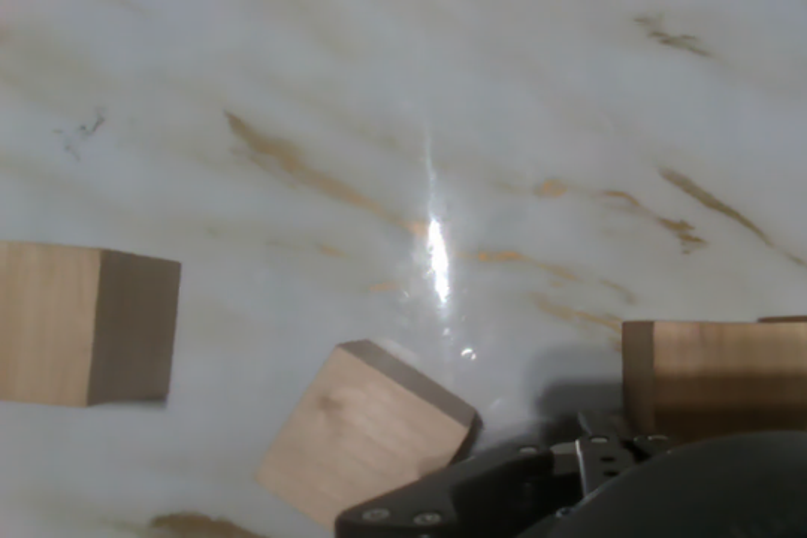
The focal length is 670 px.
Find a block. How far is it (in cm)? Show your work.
Position in the image: (87, 298)
Edges: (78, 405), (91, 248)
Apparent size = sqrt((91 - 78)^2 + (405 - 248)^2) = 158 px
Real size: about 4.9 cm
Depth = focal length * real size / apparent size = 670 * 4.9 / 158 = 20.8 cm
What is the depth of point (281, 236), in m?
0.263
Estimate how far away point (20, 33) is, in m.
0.271
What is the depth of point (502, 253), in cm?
26.2
